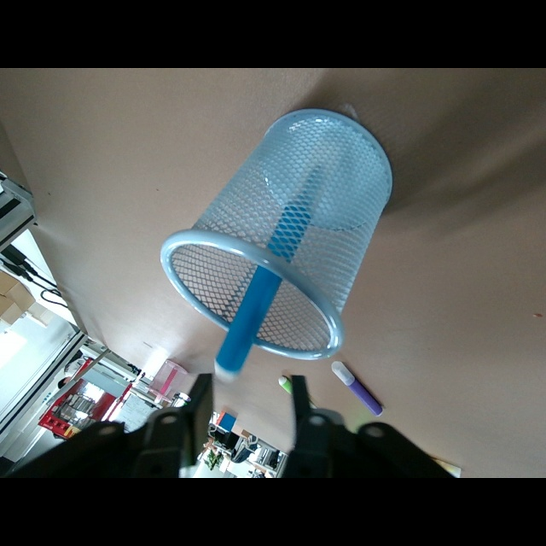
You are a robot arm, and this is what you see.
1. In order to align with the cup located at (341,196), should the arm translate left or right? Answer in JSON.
{"answer": "right"}
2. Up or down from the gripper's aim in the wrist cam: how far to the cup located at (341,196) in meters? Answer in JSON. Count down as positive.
{"down_m": -0.095}
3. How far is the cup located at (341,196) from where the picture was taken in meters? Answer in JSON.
{"answer_m": 0.138}
